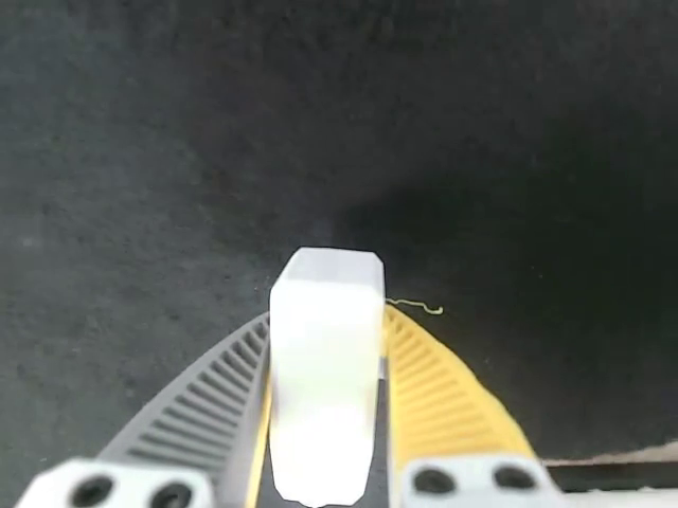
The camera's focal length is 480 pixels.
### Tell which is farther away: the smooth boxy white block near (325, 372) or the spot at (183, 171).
the spot at (183, 171)

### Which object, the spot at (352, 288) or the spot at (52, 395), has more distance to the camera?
the spot at (52, 395)

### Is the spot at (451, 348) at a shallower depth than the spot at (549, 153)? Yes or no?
no

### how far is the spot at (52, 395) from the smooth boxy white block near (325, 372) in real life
13.5 centimetres

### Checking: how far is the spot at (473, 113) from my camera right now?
13.2 centimetres

